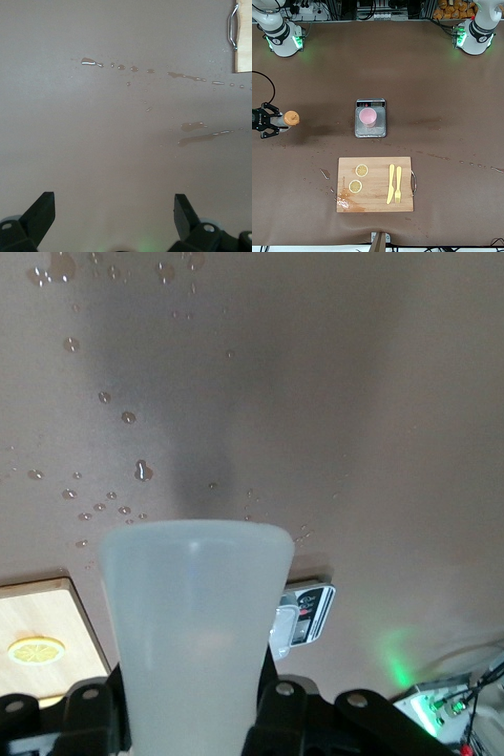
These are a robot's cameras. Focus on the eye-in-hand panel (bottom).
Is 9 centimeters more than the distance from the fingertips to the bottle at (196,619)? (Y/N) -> Y
